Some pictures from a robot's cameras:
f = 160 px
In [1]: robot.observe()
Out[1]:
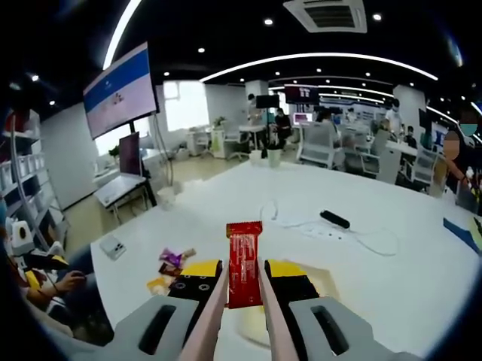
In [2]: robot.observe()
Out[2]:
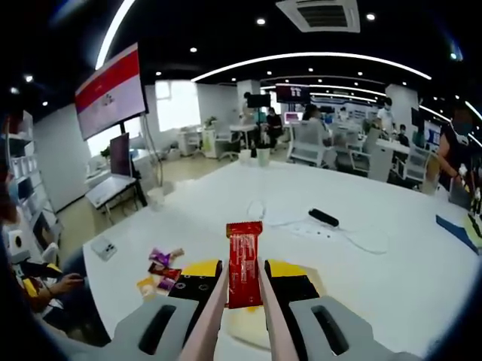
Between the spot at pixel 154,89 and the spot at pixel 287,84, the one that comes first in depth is the spot at pixel 287,84.
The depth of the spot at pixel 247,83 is 17 ft.
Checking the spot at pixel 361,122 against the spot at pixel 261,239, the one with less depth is the spot at pixel 261,239.
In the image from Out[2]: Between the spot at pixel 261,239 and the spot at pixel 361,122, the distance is 18 ft.
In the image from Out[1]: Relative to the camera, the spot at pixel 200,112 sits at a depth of 16 ft.
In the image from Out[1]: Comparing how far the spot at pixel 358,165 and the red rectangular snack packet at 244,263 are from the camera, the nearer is the red rectangular snack packet at 244,263.
